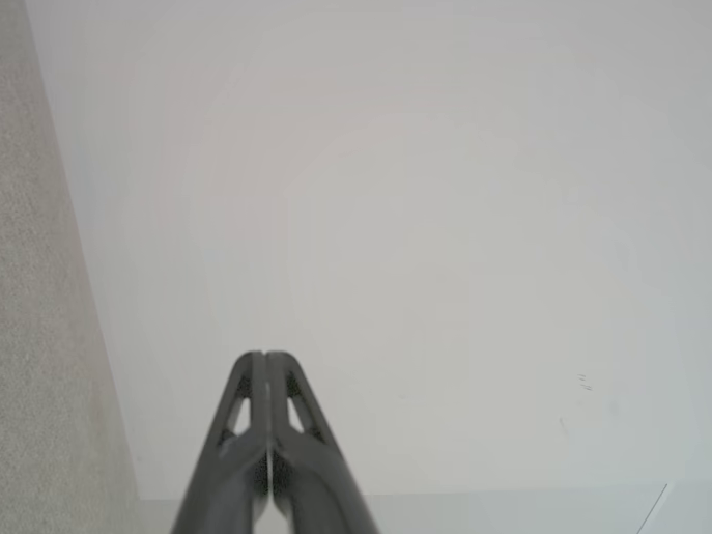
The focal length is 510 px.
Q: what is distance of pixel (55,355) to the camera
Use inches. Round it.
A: Approximately 12 inches.
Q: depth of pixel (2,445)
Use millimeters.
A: Approximately 234 millimeters.
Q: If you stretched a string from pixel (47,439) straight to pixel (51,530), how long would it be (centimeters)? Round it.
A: Approximately 6 centimeters.
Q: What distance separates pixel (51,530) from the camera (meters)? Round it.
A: Approximately 0.29 meters.
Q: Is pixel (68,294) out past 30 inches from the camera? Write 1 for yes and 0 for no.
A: 0
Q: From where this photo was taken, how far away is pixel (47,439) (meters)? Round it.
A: Approximately 0.29 meters.
